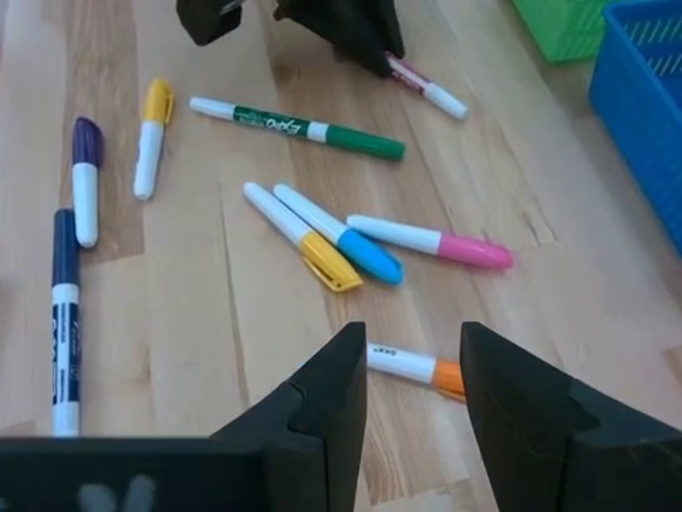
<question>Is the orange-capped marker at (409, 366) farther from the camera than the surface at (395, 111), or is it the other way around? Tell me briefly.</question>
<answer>The surface at (395, 111).</answer>
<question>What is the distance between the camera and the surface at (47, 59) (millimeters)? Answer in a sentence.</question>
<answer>It's roughly 326 mm from the lens.</answer>
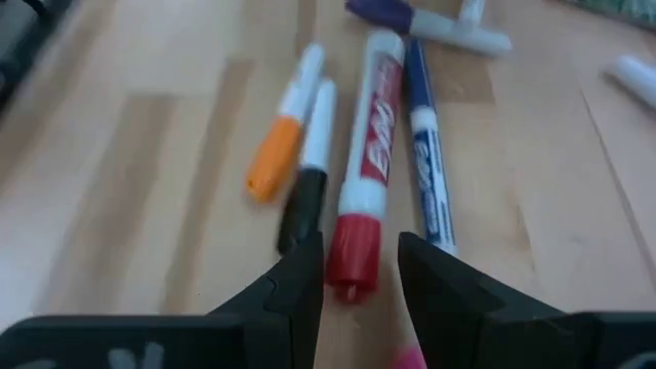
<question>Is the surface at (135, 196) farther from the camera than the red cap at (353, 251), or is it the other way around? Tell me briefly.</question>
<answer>The surface at (135, 196).</answer>
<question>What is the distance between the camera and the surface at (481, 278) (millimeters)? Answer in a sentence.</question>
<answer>It's roughly 71 mm from the lens.</answer>
